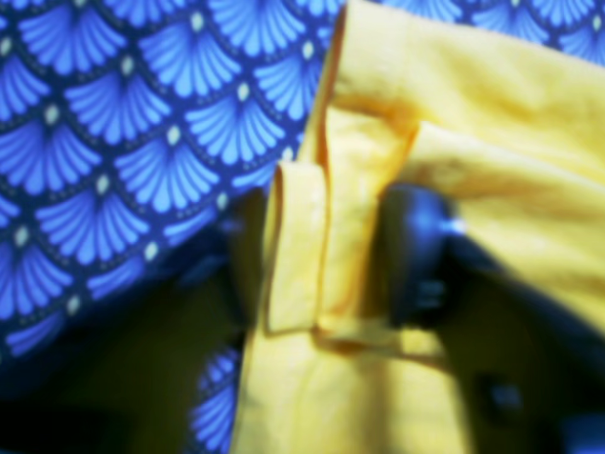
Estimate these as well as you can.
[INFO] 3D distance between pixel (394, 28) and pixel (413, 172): 2 inches
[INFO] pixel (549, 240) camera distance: 4 inches
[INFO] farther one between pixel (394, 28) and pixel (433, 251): pixel (394, 28)
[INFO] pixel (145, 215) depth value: 5 inches
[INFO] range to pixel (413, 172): 4 inches
